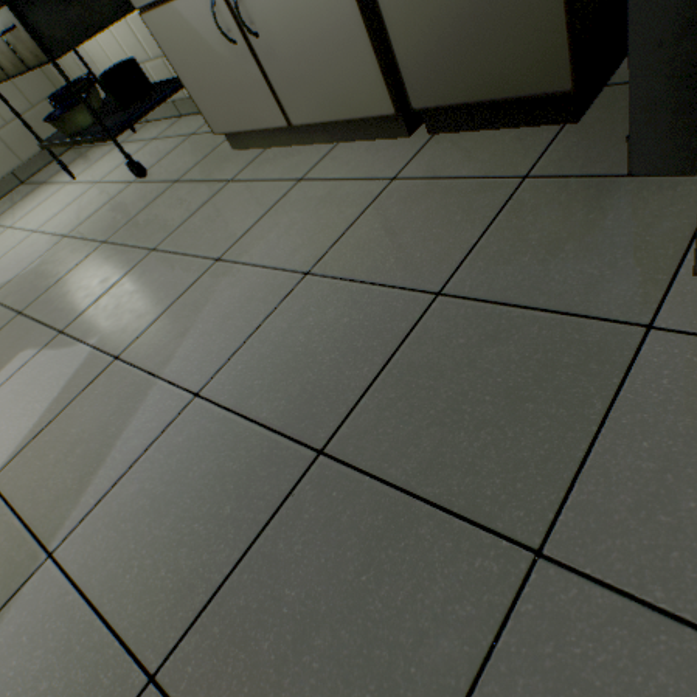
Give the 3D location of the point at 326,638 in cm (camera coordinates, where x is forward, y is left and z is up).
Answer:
(77, 3, -47)

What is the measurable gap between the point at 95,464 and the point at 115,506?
0.67 ft

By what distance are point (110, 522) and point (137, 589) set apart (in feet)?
0.76

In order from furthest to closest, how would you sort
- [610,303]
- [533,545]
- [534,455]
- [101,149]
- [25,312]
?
[101,149]
[25,312]
[610,303]
[534,455]
[533,545]

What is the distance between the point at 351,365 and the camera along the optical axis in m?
1.21

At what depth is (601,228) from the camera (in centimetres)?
116

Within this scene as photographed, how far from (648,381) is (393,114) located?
1436 mm

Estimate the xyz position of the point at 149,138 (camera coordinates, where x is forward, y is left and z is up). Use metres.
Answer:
(3.78, 1.34, 1.42)

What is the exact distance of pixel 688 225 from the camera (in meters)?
1.05

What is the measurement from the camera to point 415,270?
137 cm

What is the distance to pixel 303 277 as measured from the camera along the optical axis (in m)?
1.60

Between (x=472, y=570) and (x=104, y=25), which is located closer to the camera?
(x=472, y=570)

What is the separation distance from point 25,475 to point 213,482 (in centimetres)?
70

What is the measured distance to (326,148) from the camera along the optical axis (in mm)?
2265

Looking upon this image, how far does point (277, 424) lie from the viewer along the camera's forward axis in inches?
46.4

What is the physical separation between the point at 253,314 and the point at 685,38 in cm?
123

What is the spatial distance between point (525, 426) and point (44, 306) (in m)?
2.24

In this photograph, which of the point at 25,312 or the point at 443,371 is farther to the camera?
the point at 25,312

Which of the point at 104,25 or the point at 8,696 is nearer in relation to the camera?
the point at 8,696

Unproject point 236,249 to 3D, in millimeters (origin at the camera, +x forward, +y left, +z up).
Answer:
(1943, 401, 356)

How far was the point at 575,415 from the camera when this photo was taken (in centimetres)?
85

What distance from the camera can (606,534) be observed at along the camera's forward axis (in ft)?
2.26

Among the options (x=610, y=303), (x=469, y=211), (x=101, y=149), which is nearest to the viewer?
(x=610, y=303)
